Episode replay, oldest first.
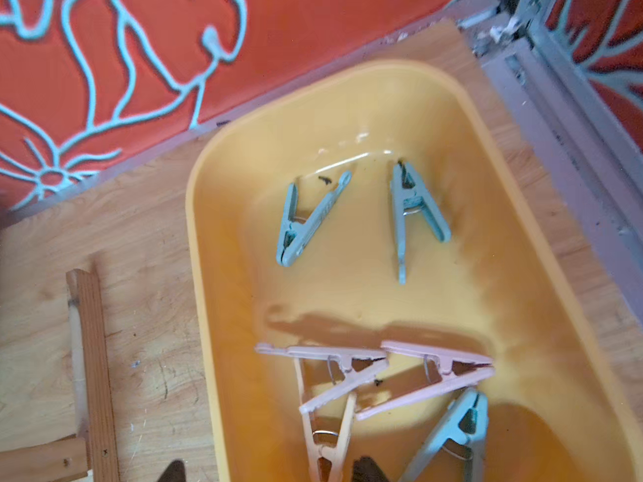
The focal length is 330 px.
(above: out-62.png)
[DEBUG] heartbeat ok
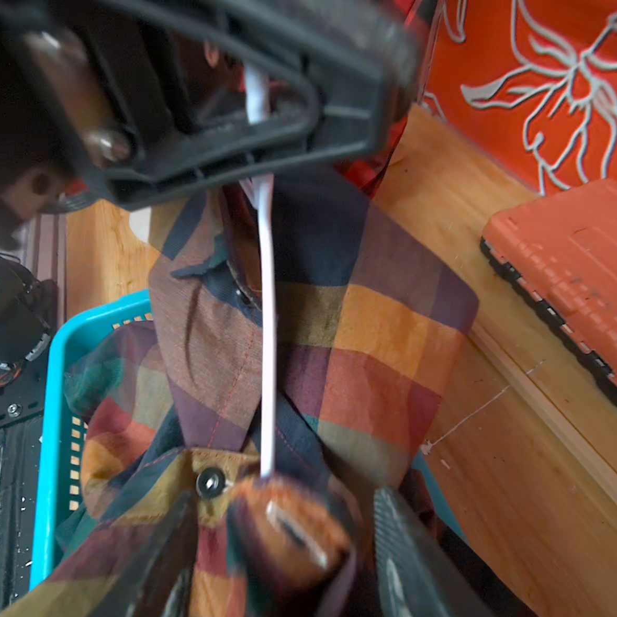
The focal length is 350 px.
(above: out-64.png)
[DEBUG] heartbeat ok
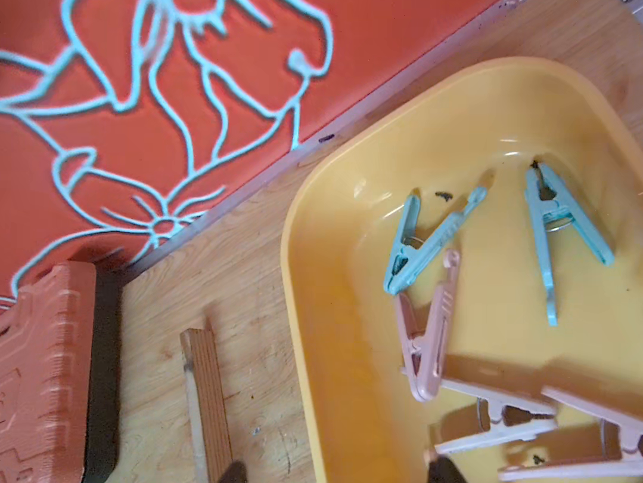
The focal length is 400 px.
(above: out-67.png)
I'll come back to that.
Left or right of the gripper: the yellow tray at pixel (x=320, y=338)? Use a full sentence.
Relative to the gripper, the yellow tray at pixel (x=320, y=338) is on the left.
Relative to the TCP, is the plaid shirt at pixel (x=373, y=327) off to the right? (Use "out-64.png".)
yes
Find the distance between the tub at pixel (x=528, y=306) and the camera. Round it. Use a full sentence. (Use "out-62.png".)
The depth at the tub at pixel (x=528, y=306) is 16 centimeters.
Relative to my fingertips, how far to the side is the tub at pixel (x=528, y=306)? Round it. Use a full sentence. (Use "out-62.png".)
The left-right offset of the tub at pixel (x=528, y=306) with respect to the end effector is 12 centimeters to the right.
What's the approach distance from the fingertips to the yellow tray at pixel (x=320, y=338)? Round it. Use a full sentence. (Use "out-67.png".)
Measured along the approach axis, the fingertips are short of the yellow tray at pixel (x=320, y=338) by 11 centimeters.
